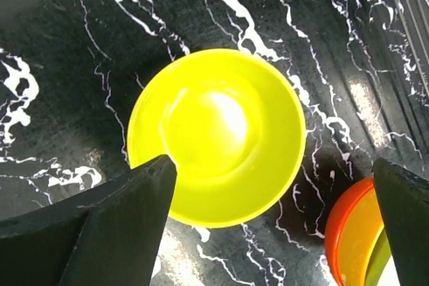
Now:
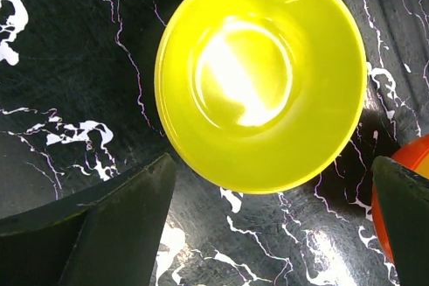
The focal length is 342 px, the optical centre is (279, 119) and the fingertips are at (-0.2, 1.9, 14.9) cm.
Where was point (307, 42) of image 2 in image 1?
[261, 101]
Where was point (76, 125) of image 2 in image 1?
[72, 170]
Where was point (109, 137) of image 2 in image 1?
[98, 179]
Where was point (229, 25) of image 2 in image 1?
[197, 89]
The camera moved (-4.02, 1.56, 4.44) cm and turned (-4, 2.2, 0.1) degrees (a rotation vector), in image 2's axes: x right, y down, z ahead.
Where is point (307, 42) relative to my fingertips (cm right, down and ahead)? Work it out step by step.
Match in image 1: (261, 101)
Lens distortion: small
Corrected for the turn = (261, 101) rotated by (4, -2.2, -0.1) degrees = (248, 77)
Parallax in x = 248 − 307 = -59 px
Pixels from centre = 248 − 279 = -31 px
Depth = (focal length × move right − pixels from centre × move ahead) / parallax = (342 × (-4.02) − (-31) × 4.44) / (-59) = (-1374.84 − (-137.64)) / (-59) = -1237.2 / (-59) = 21.0 cm
Right of the camera = (x − centre x) × depth / focal length = (307 − 279) × 21.0 / 342 = 1.7 cm
Down from the camera = (y − centre y) × depth / focal length = (42 − 119) × 21.0 / 342 = -4.7 cm
From the fingertips = (right, down, depth) − fingertips = (1.7, -4.7, 21.0) − (-0.2, 1.9, 14.9) = (1.9, -6.6, 6.1) cm
Between the fingers? no
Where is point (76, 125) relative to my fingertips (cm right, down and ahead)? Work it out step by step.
Match in image 1: (72, 170)
Lens distortion: small
Corrected for the turn = (72, 170) rotated by (4, -2.2, -0.1) degrees = (55, 147)
Parallax in y = 147 − 125 = 22 px
Pixels from centre = 147 − 119 = 28 px
Depth = (focal length × move down − pixels from centre × move ahead) / parallax = (342 × 1.56 − 28 × 4.44) / 22 = (533.52 − 124.32) / 22 = 409.2 / 22 = 18.6 cm
Right of the camera ≈ -11.2 cm
Down from the camera ≈ 0.3 cm
From the fingertips = (right, down, depth) − fingertips = (-11.2, 0.3, 18.6) − (-0.2, 1.9, 14.9) = (-11.0, -1.6, 3.7) cm
Between the fingers? no
